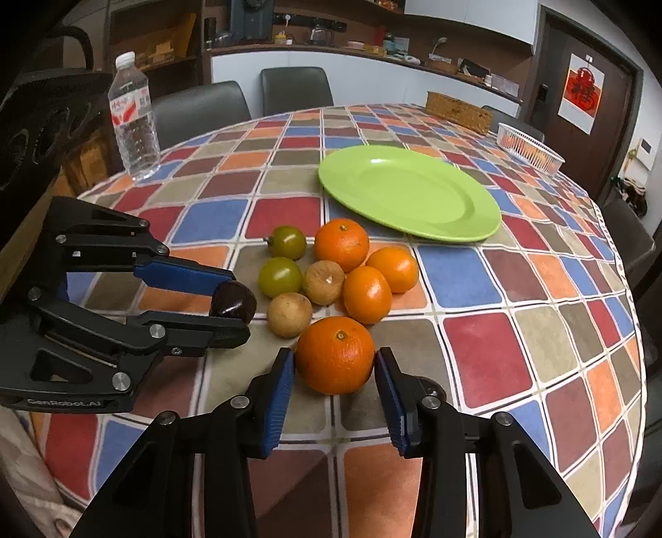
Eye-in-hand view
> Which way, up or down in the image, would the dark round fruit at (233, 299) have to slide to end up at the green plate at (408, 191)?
Up.
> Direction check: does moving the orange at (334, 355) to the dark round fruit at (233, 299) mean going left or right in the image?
Left.
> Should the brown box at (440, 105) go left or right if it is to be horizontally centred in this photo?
Left.
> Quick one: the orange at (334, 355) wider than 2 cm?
Yes.
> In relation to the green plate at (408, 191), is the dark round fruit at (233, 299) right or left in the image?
Left.
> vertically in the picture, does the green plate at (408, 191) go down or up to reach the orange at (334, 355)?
Down.
